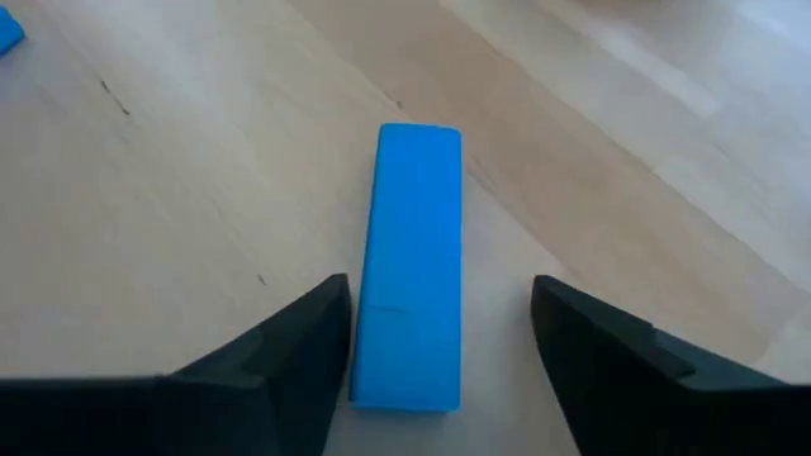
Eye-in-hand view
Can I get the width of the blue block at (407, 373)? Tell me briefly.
The real-world width of the blue block at (407, 373) is close to 2.4 centimeters.
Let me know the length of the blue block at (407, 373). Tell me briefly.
Judging from the image, the blue block at (407, 373) is about 7.5 centimeters long.
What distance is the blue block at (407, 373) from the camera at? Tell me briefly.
Along the camera's viewing axis, the blue block at (407, 373) is 9.1 centimeters out.
